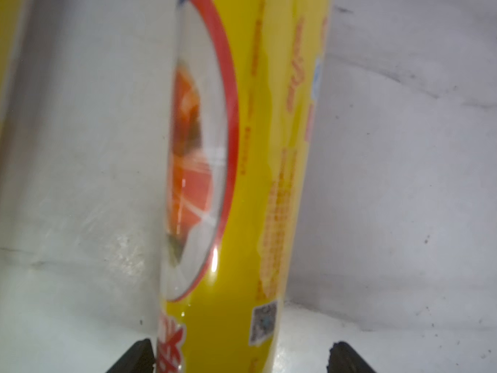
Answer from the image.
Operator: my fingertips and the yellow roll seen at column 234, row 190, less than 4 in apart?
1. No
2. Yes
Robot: 2.
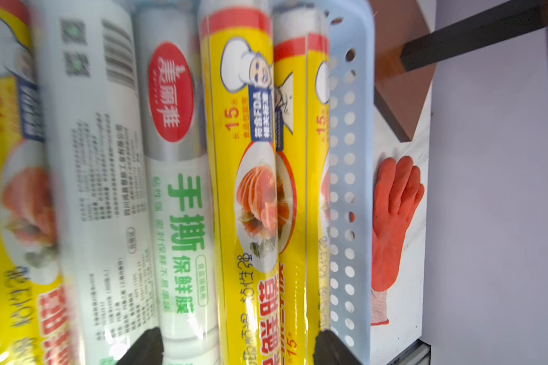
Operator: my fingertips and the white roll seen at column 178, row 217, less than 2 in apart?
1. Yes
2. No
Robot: 2.
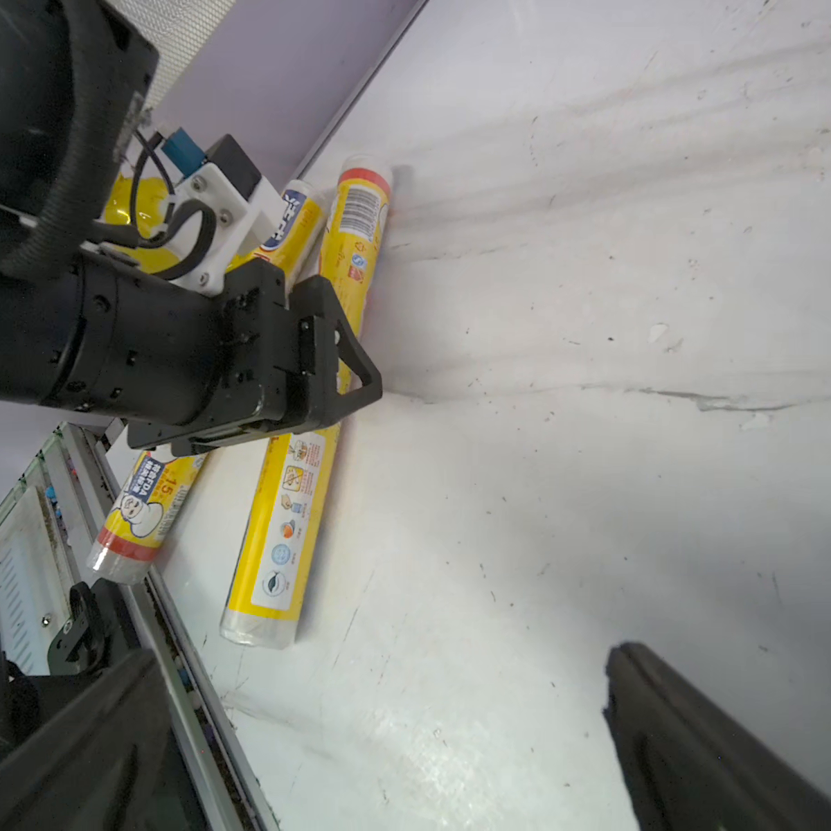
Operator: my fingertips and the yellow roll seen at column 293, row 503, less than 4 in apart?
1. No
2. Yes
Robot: 1.
